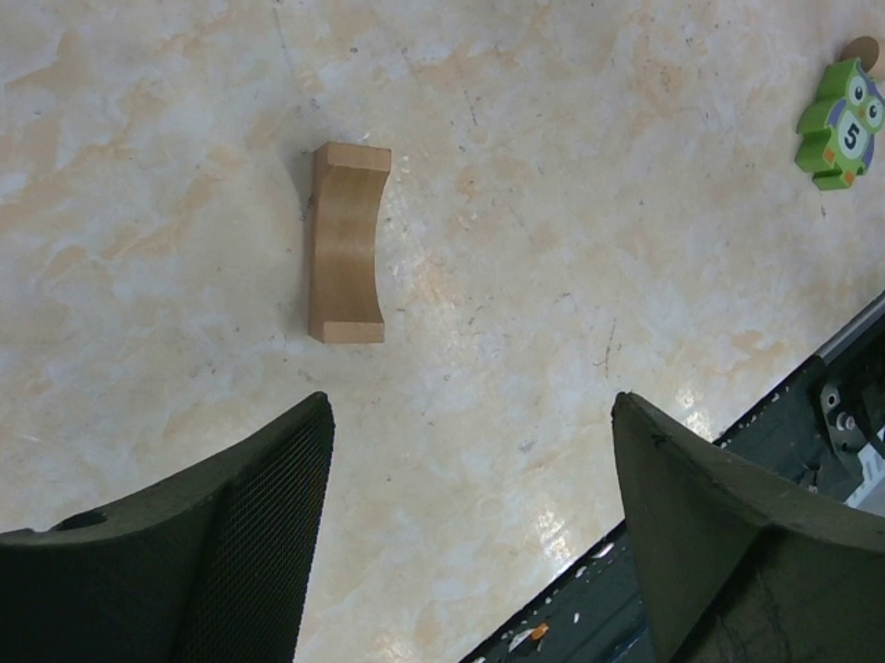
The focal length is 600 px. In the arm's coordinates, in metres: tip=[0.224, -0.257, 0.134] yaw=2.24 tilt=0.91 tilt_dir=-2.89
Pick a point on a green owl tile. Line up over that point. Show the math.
Green owl tile: pixel (841, 120)
Going straight down, the gripper lands at: (344, 359)
Error right in the picture: about 0.303 m
Error up in the picture: about 0.136 m
Picture right, in the arm's axes = (cos(yaw), sin(yaw)) = (cos(2.24), sin(2.24)) = (-0.620, 0.784)
Picture up, in the arm's axes = (-sin(yaw), cos(yaw)) = (-0.784, -0.620)
Move = error right * picture right + error up * picture up = 0.303 * (-0.620, 0.784) + 0.136 * (-0.784, -0.620) = (-0.294, 0.153) m
New position = tip + move = (0.224, -0.257) + (-0.294, 0.153) = (-0.070, -0.104) m
Distance to move = sqrt((-0.294)^2 + 0.153^2) = 0.331 m
Lined up to begin with (within 0.02 m)? 0.331 >= 0.02, so no
